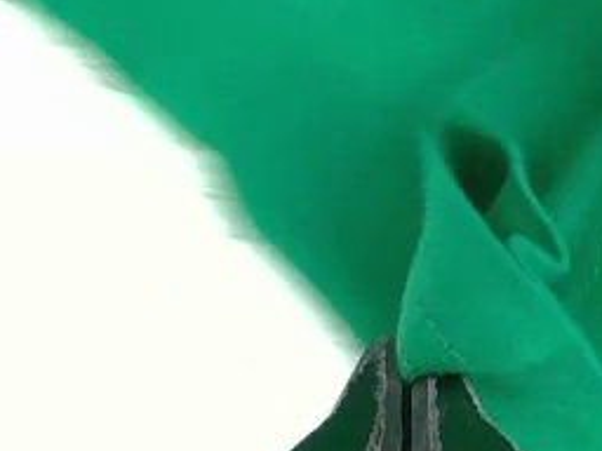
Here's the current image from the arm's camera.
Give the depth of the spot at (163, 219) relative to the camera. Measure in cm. The spot at (163, 219) sits about 21.9 cm away.
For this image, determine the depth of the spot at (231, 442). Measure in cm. 22.5 cm or so.
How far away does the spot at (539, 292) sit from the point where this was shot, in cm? That's 18.7 cm.
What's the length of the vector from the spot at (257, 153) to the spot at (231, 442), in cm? I'd say 7.0 cm.
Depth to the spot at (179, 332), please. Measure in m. It's about 0.223 m away.
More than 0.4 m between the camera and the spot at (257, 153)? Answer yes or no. no
